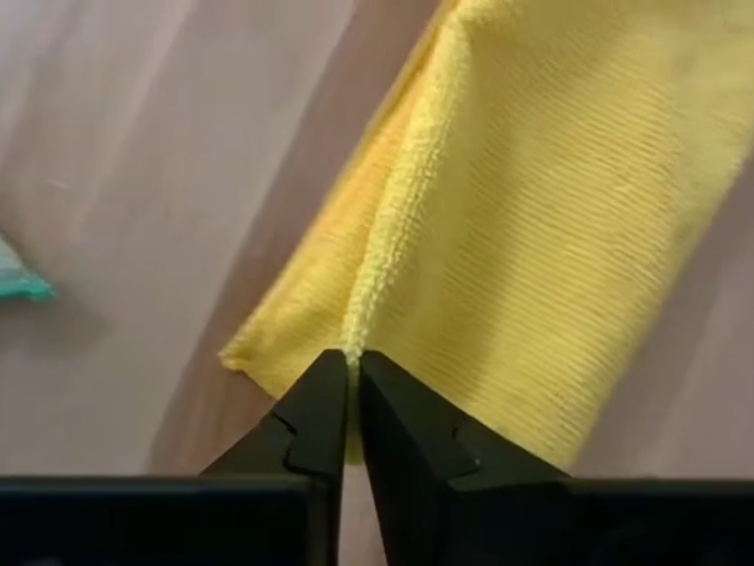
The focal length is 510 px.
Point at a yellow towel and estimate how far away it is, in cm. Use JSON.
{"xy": [509, 225], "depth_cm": 14.5}
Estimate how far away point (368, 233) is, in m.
0.14
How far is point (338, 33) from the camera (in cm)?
14.9
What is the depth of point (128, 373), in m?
0.14
